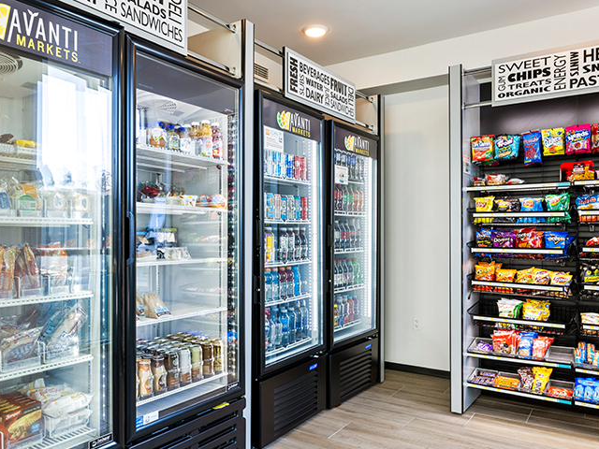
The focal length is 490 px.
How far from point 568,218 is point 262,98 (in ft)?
7.92

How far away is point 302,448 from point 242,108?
227cm

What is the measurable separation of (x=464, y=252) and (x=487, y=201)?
44 centimetres

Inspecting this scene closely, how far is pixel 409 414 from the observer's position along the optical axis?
396 centimetres

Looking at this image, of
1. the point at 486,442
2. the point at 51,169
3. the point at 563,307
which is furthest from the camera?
the point at 563,307

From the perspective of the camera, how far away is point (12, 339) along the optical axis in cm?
209

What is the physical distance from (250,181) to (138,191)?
0.72m

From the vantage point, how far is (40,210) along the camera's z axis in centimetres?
213

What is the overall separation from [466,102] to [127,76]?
9.20 feet

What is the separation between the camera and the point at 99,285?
2262 millimetres

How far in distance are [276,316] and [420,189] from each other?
7.34 ft

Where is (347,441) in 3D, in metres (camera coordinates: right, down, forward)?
(0.33, 1.51, 3.44)

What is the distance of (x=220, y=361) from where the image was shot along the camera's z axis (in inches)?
118

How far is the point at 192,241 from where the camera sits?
3051mm

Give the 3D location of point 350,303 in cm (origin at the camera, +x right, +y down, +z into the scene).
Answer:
(47, 73, 458)

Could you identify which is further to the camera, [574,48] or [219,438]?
[574,48]

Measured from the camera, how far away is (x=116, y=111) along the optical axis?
88.0 inches

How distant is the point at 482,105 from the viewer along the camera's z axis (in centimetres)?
391

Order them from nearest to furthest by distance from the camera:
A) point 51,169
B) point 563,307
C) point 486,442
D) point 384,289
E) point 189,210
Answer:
point 51,169
point 189,210
point 486,442
point 563,307
point 384,289

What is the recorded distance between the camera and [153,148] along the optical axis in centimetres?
258

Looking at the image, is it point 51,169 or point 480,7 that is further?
point 480,7

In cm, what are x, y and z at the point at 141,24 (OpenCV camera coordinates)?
(-77, -97, 236)
